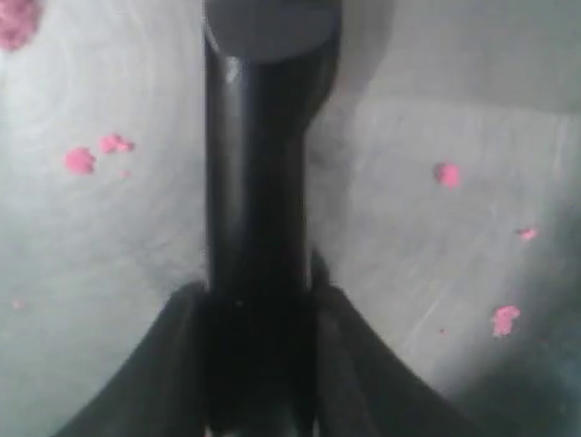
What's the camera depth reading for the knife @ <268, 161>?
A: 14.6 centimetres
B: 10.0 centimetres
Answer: B
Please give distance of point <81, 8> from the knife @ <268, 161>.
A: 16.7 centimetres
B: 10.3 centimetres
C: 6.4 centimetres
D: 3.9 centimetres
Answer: D
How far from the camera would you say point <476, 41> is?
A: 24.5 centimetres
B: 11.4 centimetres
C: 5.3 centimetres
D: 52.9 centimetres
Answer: B
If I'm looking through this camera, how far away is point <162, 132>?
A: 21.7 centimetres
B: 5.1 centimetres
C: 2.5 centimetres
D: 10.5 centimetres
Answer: D
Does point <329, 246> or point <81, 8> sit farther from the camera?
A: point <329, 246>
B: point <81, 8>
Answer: A
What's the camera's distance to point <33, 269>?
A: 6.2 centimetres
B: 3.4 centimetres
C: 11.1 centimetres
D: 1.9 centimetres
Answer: C
